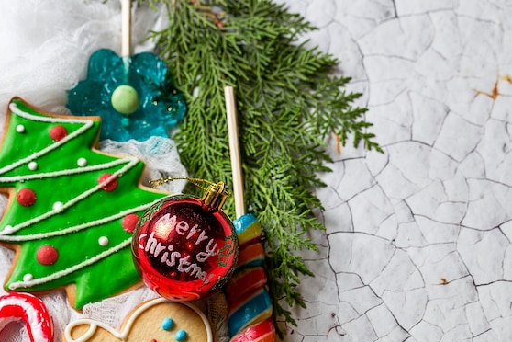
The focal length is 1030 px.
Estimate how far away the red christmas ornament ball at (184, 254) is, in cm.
43.9
